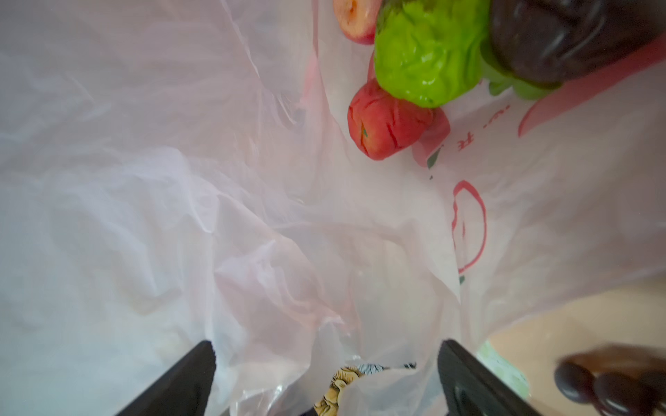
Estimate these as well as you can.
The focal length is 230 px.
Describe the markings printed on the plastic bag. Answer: The whitish plastic has red printed lines and shapes, including a rounded outline, with small touches of green.
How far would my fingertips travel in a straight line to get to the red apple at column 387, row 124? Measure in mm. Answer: 172
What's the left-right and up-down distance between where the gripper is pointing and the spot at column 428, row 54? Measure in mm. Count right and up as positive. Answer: +59, +106
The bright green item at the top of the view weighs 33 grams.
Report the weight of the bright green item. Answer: 33 grams
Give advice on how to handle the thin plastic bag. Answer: Pinch a loose fold gently and lift slowly, so the thin plastic doesn't tear or snag.
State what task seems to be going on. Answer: A gripper seems to be handling a plastic bag near some produce-like items, perhaps to pack or unpack them.
